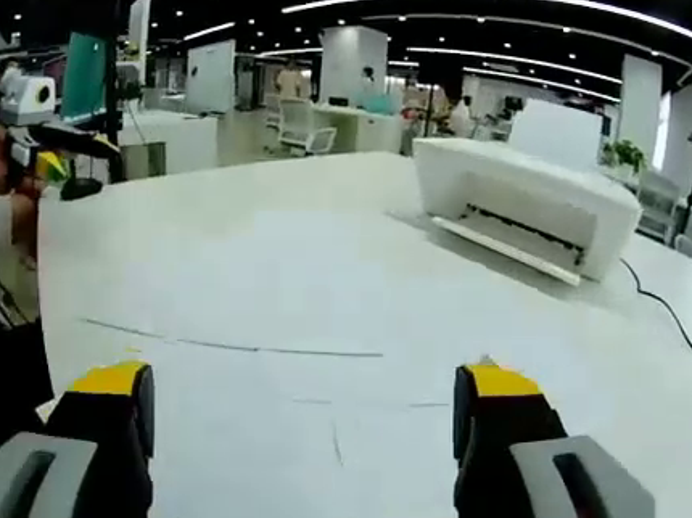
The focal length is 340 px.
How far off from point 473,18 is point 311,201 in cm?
523.8

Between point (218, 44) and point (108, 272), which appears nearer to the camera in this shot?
point (108, 272)

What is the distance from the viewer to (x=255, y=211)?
1.853ft

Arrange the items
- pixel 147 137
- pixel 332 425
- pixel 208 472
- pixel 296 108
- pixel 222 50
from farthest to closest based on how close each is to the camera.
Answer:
pixel 296 108
pixel 222 50
pixel 147 137
pixel 332 425
pixel 208 472

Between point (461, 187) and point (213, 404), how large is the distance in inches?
20.17

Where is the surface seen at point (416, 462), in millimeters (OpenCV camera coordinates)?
(51, 139, 198)

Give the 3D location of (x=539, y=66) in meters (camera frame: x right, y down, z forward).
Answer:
(3.454, -3.078, 4.401)

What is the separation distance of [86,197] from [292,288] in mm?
510

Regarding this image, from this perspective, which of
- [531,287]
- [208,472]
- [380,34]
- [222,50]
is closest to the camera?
[208,472]

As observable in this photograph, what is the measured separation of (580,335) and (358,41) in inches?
213.34

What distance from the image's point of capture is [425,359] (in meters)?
0.294

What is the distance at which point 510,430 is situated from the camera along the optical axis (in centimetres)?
7.3

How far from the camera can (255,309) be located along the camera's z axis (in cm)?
32.9

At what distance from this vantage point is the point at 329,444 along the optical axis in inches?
8.10

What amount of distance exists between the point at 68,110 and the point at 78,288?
686mm

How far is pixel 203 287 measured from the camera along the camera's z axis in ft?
1.136

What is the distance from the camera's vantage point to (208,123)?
1969 millimetres

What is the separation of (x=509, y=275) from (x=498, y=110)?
219.01 inches

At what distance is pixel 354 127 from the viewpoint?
3.814m

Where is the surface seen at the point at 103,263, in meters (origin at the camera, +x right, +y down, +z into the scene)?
(-0.302, 0.014, 0.349)

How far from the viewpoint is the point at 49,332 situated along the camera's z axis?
0.735 feet

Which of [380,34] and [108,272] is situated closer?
[108,272]

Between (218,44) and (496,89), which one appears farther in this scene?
(496,89)
